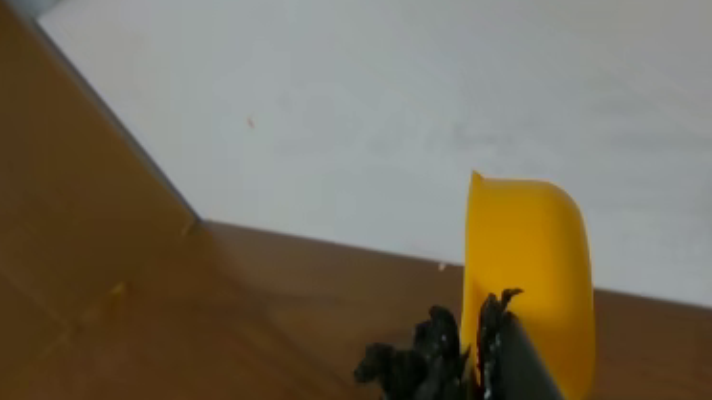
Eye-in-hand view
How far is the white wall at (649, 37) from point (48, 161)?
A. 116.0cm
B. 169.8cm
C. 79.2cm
C
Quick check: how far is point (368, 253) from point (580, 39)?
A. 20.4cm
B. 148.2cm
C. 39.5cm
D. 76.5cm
C
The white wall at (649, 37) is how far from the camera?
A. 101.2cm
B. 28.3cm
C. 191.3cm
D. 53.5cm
B
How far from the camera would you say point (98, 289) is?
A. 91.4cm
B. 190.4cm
A
